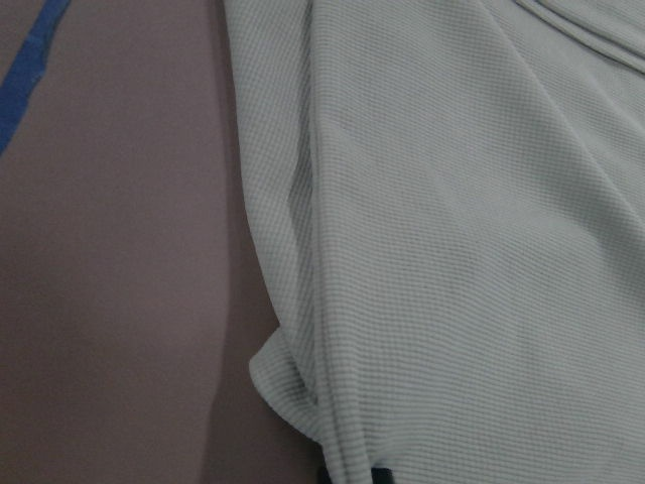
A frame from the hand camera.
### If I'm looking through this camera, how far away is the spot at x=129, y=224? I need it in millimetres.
162 mm

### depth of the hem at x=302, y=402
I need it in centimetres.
15.9 cm

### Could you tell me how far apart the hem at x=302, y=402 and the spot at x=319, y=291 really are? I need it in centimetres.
3.8 cm

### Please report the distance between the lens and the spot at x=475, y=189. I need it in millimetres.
206 mm

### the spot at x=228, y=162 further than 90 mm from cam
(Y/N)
Y

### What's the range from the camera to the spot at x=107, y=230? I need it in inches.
6.3 in

